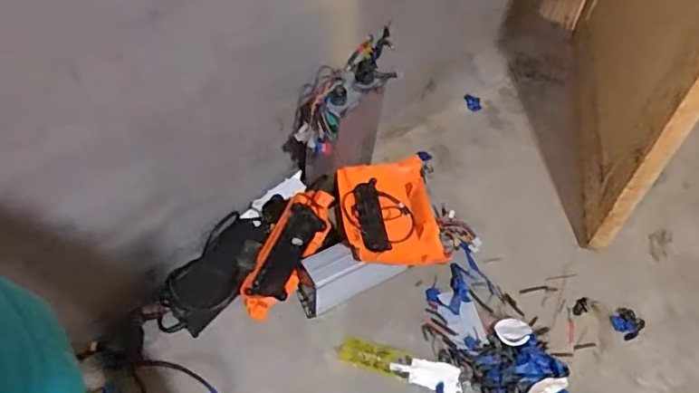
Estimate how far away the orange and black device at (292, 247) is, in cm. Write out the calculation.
Edges: (326, 192), (250, 315)
Physical size ≈ 27.6 cm
Size in pixels = √((326 − 250)² + (315 − 192)²) = 145 px
Focal length ≈ 550 px
Distance = focal length × physical size ÷ size in pixels = 550 × 27.6 ÷ 145 = 104.7 cm
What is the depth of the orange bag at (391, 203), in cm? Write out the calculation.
Edges: (388, 162), (405, 265)
Physical size ≈ 20.4 cm
Size in pixels = √((405 − 388)² + (265 − 162)²) = 104 px
Distance = focal length × physical size ÷ size in pixels = 550 × 20.4 ÷ 104 = 107.9 cm
